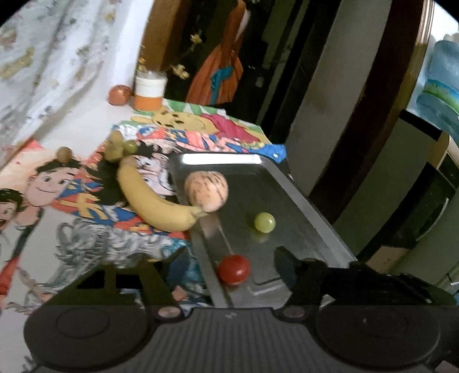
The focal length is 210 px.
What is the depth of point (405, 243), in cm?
65.0
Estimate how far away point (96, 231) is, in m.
0.189
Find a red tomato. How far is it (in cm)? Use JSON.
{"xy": [234, 270], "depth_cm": 19.1}
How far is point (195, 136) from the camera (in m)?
0.411
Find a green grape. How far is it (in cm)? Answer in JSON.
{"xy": [264, 221], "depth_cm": 26.4}
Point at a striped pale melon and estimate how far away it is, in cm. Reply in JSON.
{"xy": [206, 191], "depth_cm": 24.4}
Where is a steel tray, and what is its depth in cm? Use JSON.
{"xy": [304, 207], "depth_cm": 32.8}
